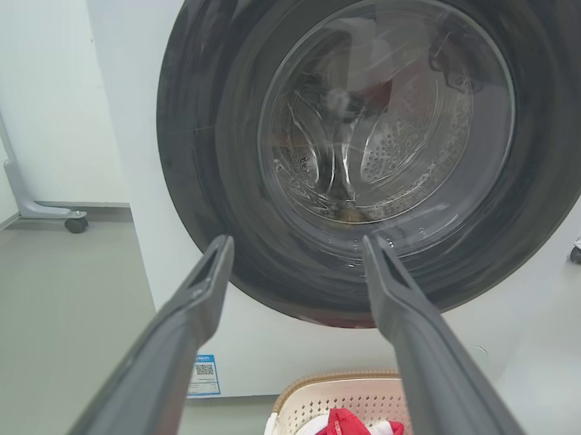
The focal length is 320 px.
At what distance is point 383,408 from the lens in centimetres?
48.0

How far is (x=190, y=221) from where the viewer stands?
372 millimetres

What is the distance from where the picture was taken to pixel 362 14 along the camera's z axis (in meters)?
0.298

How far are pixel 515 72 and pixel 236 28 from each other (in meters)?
0.284

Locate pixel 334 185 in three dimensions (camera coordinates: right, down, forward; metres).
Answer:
(0.058, -0.042, 0.425)

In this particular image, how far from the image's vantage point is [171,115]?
315mm

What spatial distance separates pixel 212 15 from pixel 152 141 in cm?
13.4

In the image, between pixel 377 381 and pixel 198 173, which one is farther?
pixel 377 381

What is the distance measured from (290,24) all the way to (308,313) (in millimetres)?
332

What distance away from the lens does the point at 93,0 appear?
277mm

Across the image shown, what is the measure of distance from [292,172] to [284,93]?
0.095m

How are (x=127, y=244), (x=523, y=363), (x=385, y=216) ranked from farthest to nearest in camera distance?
(x=127, y=244)
(x=523, y=363)
(x=385, y=216)

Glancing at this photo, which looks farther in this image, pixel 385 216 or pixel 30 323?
pixel 30 323

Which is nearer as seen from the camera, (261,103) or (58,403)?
(261,103)

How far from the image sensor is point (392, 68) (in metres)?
0.354

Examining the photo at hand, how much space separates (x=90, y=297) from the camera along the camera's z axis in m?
0.788

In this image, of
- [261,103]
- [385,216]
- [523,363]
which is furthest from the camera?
[523,363]

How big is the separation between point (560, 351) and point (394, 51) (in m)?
0.832

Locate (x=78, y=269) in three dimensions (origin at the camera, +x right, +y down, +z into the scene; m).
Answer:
(-0.590, 0.144, 0.882)

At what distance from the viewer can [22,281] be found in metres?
0.821

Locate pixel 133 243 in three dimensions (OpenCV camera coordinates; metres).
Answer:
(-0.493, 0.082, 1.006)

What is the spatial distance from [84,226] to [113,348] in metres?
0.596

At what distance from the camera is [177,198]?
35.9 centimetres
